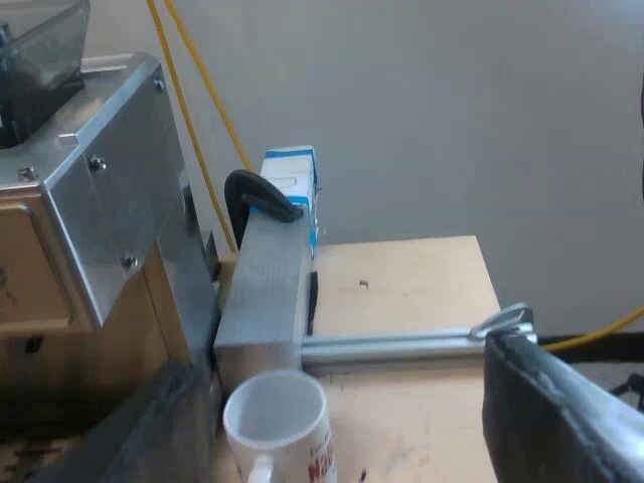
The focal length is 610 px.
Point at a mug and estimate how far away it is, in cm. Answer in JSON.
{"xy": [276, 424], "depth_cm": 53.7}
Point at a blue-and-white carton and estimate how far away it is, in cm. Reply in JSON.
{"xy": [292, 191], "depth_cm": 80.5}
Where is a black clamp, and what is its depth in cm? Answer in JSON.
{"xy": [262, 196], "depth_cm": 76.8}
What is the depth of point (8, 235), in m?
0.339
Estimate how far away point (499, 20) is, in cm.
121.2
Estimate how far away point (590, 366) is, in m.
1.812
